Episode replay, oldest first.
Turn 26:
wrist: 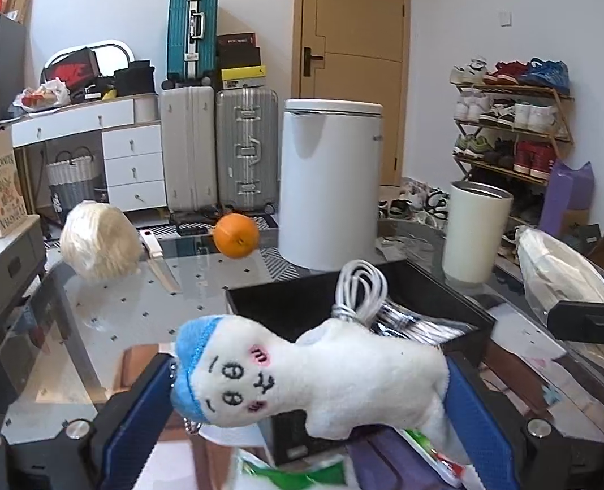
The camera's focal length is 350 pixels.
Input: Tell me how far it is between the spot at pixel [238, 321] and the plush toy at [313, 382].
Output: 2.9 centimetres
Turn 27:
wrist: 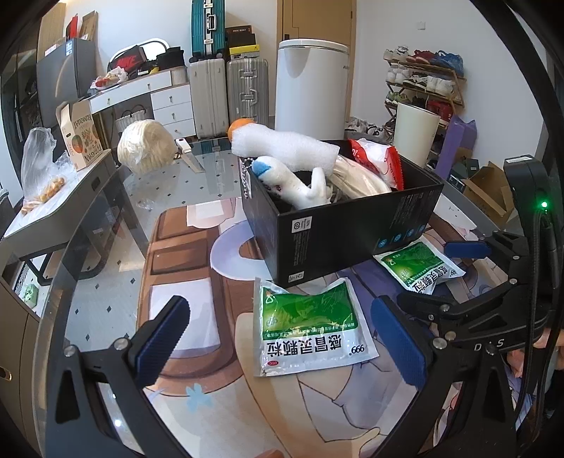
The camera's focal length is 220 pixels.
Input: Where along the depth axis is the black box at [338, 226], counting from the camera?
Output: 14.1 centimetres
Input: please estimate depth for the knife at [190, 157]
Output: 38.0 centimetres
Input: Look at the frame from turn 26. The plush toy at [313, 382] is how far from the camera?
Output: 9.5 centimetres
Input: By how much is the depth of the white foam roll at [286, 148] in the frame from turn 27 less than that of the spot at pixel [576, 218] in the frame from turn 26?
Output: 101.6 centimetres
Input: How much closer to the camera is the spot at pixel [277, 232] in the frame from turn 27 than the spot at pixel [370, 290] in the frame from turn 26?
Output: 16.5 centimetres
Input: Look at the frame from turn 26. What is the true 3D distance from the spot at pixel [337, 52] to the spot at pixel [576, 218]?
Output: 190.3 centimetres
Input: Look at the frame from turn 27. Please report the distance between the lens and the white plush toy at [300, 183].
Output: 15.6 centimetres
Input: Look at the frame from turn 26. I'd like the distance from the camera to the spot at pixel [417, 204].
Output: 208.6 centimetres
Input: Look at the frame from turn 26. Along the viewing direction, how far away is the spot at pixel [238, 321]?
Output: 10.2 centimetres
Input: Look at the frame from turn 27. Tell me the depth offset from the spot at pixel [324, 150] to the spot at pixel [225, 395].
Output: -6.0 centimetres
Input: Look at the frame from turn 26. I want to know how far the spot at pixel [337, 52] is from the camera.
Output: 223.3 centimetres
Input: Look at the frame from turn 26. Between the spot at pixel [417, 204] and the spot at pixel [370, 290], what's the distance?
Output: 193.7 centimetres
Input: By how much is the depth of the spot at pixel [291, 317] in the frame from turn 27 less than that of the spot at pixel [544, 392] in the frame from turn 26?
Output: 10.0 centimetres
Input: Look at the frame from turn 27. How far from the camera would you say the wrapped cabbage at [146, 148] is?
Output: 29.7 centimetres
